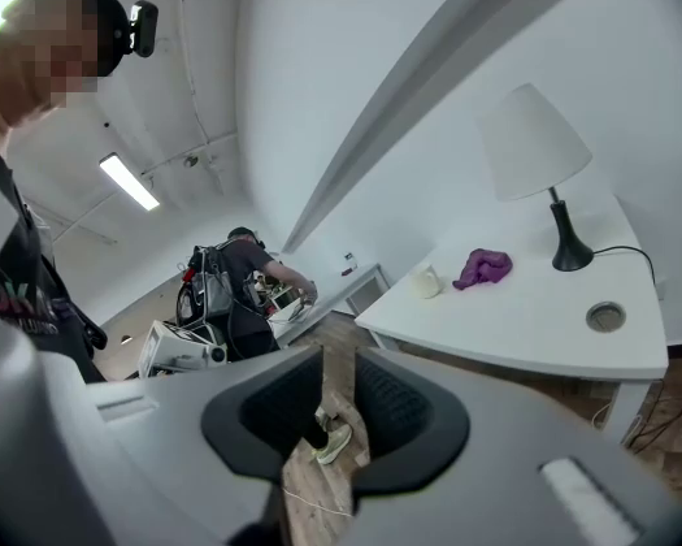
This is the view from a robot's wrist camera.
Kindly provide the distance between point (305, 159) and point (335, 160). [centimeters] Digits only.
29.6
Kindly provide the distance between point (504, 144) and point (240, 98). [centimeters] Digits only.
237.6
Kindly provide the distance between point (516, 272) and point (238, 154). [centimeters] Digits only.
340.8
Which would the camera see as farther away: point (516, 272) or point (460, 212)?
point (460, 212)
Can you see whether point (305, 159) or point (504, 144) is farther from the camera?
point (305, 159)
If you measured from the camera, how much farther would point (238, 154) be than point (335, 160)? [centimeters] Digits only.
144.3
